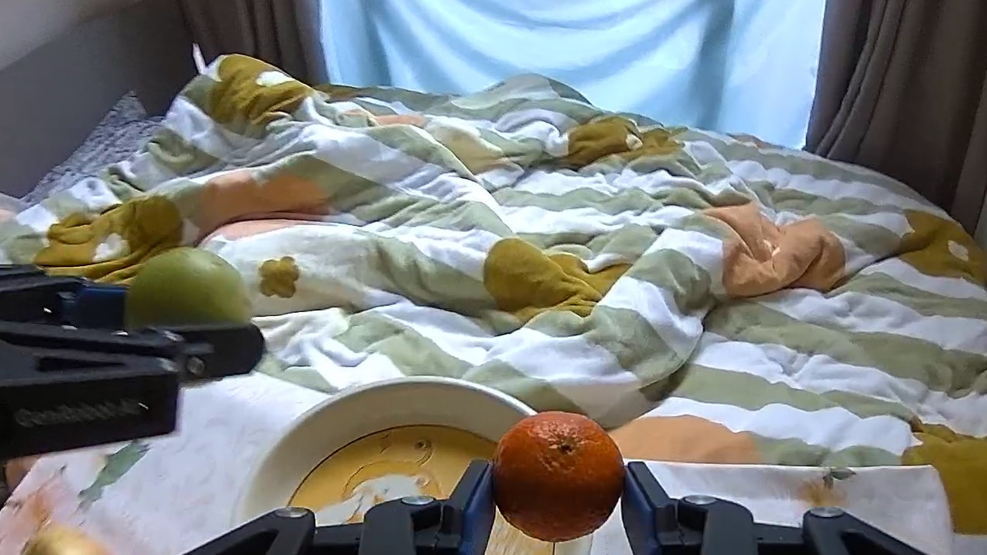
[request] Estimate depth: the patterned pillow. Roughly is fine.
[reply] roughly 105cm
